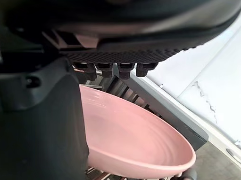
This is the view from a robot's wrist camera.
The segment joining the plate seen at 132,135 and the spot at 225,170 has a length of 5.3 in.
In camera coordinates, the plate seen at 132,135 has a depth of 8.1 in.
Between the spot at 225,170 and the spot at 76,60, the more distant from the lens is the spot at 225,170.
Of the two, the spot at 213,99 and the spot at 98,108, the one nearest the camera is the spot at 98,108.
